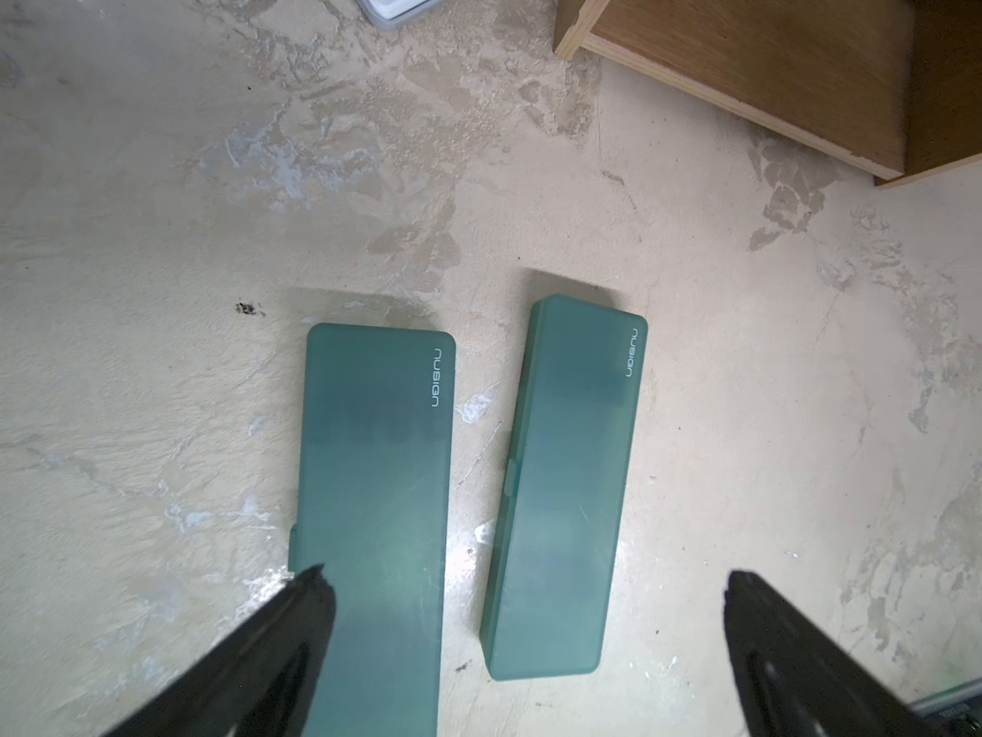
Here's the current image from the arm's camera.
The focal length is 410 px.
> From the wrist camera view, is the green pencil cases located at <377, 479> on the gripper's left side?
Yes
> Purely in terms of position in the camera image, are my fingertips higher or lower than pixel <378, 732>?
Higher
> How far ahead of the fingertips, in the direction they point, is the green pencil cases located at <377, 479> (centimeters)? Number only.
8.6
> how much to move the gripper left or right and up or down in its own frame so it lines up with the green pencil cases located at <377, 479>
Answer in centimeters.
7.3 to the left / 4.6 down
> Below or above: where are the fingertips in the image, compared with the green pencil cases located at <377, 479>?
Below
